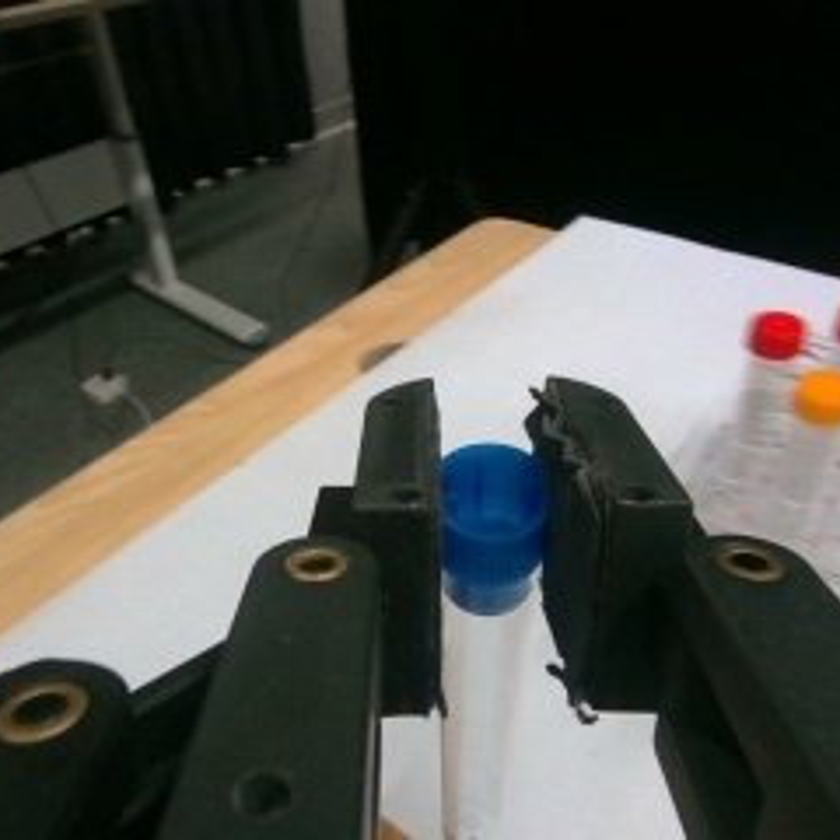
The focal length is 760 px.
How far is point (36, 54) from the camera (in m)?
1.744
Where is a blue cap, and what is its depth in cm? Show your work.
Pixel: (495, 498)
Edge pixels: (495, 446), (495, 614)
Size in pixels = 614 − 446 = 168 px
Real size ≈ 2.0 cm
Distance = focal length × real size / size in pixels = 760 × 2.0 / 168 = 9.0 cm
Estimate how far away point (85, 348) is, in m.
1.710
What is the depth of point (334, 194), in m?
2.324
